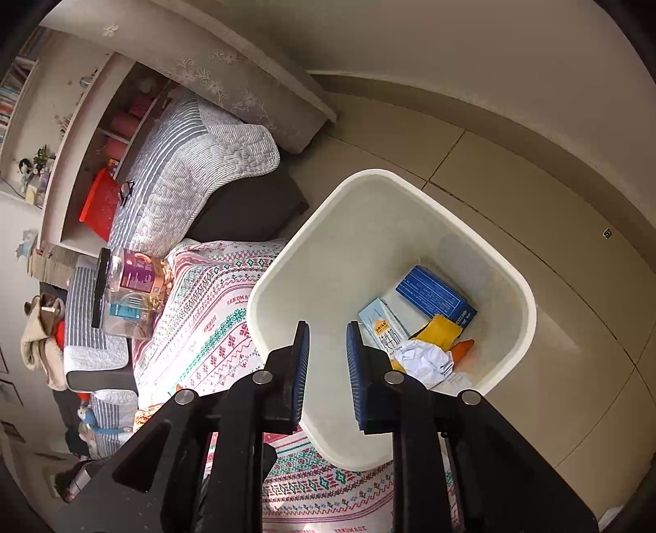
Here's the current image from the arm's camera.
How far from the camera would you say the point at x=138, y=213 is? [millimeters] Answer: The camera is 402 mm from the point at x=138, y=213.
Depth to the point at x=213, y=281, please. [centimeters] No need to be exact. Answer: I'd say 35 cm.
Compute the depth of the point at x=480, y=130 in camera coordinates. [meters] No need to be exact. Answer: Around 0.41 m.
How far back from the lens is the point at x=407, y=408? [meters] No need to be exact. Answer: It's roughly 0.07 m from the lens.
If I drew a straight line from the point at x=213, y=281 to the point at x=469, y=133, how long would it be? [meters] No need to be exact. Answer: About 0.59 m, straight-line.
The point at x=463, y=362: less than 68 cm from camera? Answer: Yes
